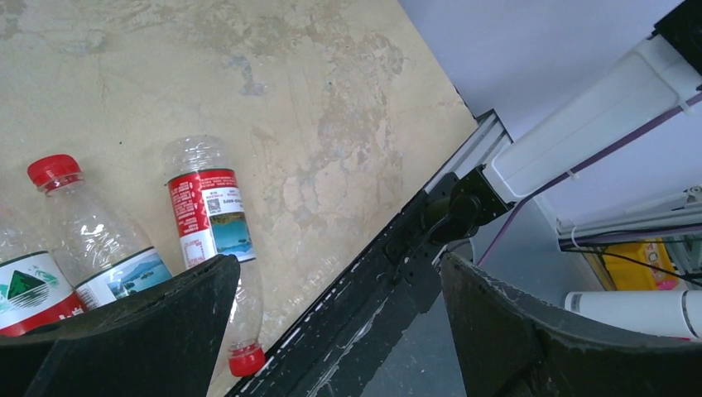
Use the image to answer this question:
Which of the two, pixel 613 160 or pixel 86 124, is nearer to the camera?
pixel 86 124

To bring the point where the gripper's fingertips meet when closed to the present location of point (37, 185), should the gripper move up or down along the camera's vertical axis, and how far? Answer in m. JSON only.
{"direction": "up", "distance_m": 0.037}

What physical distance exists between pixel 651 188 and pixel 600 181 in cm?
7.4

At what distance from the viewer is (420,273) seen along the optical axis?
501 millimetres

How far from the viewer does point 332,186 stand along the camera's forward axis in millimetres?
468

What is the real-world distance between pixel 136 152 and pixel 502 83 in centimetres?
59.9

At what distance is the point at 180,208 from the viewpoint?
12.64 inches

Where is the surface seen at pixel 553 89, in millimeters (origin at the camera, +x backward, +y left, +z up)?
(-606, -338, 193)

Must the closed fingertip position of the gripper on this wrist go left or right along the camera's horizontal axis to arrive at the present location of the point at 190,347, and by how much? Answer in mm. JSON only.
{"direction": "left", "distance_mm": 42}

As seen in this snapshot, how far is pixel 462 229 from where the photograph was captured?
45.0 cm

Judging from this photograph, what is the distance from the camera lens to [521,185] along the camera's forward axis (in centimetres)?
38.1

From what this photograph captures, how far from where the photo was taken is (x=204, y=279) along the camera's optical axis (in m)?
0.114

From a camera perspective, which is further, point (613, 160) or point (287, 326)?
point (613, 160)

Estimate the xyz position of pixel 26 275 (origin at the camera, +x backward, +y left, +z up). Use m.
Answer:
(-0.246, 0.230, -0.051)

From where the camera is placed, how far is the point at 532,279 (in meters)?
0.645

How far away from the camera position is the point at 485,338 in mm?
99

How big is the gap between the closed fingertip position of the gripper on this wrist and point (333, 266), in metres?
0.300

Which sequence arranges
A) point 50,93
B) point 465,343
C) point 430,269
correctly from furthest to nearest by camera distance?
point 430,269 > point 50,93 > point 465,343

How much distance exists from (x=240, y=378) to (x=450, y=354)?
11.45 inches

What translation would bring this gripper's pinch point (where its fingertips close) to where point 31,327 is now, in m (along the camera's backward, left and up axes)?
(-0.091, 0.213, -0.061)

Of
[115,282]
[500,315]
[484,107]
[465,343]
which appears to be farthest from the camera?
[484,107]

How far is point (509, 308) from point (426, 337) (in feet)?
1.424

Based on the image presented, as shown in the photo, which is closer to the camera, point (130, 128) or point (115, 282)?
point (115, 282)

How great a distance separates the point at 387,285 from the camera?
18.58 inches

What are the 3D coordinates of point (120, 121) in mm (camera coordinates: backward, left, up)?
(-352, 235, 80)

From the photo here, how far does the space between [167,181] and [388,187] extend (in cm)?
29.2

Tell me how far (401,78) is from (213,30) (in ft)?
0.966
